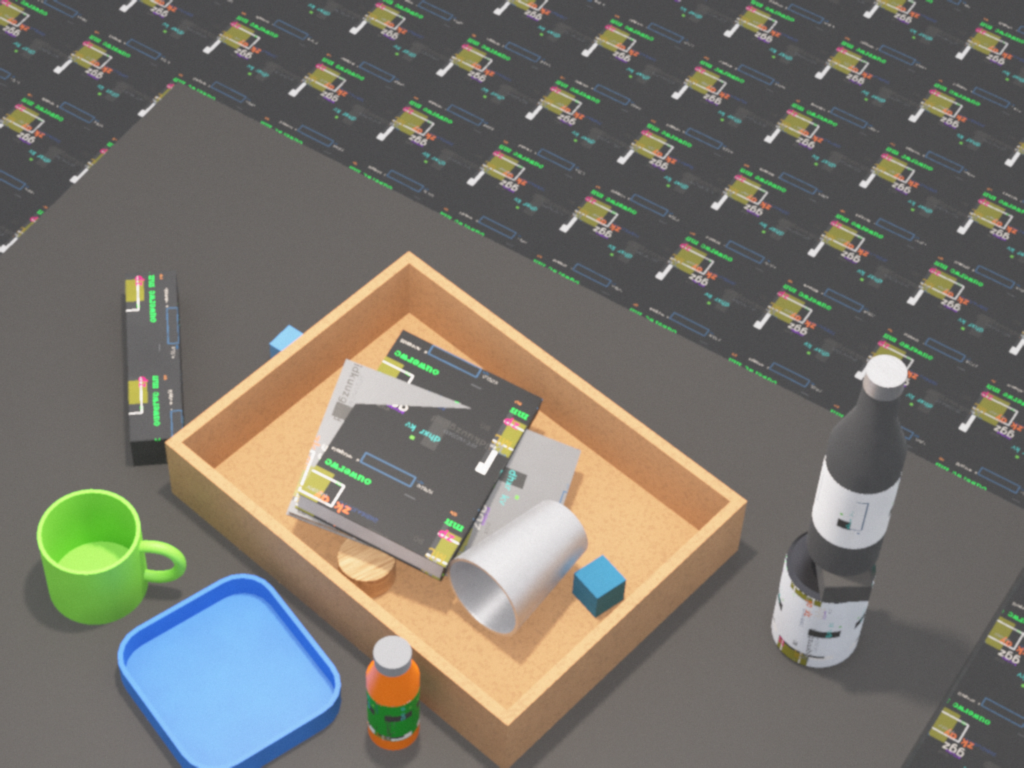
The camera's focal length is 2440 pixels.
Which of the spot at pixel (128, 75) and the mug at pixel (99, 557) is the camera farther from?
the spot at pixel (128, 75)
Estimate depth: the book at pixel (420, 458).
2.09m
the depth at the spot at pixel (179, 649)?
2.05m
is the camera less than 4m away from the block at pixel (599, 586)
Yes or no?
yes
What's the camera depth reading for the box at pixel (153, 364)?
2.19m
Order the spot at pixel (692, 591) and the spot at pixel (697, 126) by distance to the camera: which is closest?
the spot at pixel (692, 591)
